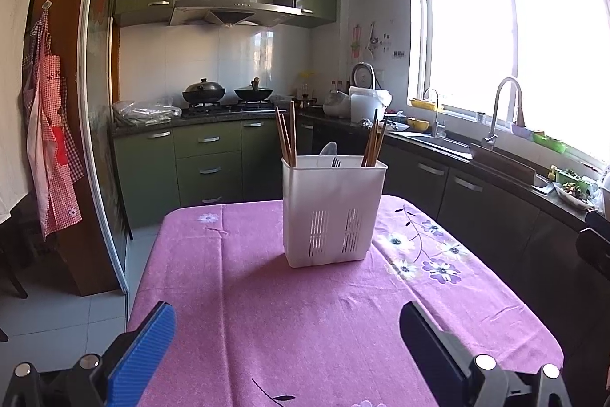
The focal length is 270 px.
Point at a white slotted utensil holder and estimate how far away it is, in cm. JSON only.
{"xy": [332, 213], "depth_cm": 37.6}
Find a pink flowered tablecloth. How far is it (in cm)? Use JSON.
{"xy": [298, 338], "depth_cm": 30.0}
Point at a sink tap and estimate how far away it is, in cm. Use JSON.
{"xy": [496, 103], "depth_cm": 91.4}
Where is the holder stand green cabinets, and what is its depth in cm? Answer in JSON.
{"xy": [207, 164], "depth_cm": 178.9}
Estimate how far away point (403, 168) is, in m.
1.121
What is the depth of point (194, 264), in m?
0.415
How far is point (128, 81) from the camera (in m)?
1.662
